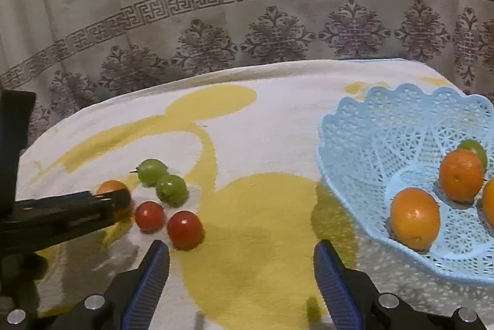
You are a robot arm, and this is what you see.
Seen from the camera, the light blue lattice basket lies at a depth of 23.2 cm.
The distance from the camera to the green fruit at (x=171, y=188) is 25.5 cm.
Edge to edge, the green fruit at (x=171, y=188) spans 3.1 cm.
